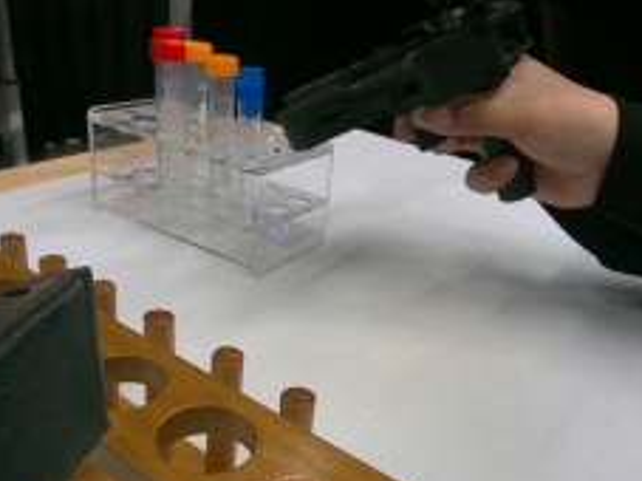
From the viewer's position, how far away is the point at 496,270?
43.1cm

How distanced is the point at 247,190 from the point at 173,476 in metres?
0.267

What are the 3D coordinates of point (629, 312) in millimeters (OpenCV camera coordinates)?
(201, 47, 390)

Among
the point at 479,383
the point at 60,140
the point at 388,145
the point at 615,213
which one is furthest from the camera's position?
the point at 60,140

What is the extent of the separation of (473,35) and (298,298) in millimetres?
176

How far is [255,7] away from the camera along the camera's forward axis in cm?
144.7

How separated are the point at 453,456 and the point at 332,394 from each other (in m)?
0.064

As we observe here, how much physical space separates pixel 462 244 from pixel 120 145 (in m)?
0.262

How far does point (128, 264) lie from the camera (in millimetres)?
392

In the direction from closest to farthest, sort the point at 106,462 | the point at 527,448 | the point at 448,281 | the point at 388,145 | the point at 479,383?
the point at 106,462 < the point at 527,448 < the point at 479,383 < the point at 448,281 < the point at 388,145

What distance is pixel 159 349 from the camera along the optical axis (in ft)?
0.551

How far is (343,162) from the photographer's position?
0.629 m

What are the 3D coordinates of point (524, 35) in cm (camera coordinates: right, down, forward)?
(10.5, -10.6, 31.7)

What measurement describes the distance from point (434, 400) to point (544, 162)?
16.5 cm

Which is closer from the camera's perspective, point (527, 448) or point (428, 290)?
point (527, 448)

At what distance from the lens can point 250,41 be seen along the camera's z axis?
1.497m

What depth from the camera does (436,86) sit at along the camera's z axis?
0.316m

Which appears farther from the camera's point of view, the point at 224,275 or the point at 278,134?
the point at 278,134

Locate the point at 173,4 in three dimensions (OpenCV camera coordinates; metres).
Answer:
(-0.618, -0.995, 2.661)

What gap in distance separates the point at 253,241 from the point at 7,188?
27.7 cm

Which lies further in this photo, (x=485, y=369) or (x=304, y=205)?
(x=304, y=205)

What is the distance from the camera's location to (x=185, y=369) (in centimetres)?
16.1

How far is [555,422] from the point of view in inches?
11.20
